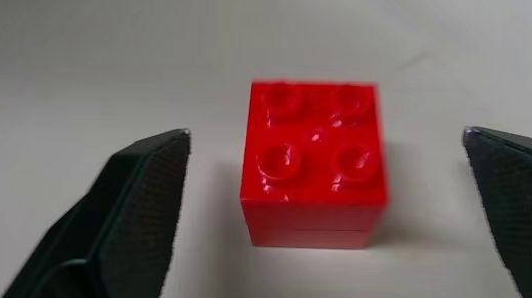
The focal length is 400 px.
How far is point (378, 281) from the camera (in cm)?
11.2
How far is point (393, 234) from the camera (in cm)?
11.8
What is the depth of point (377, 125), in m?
0.10
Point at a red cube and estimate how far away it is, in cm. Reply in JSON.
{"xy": [313, 162], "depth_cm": 9.6}
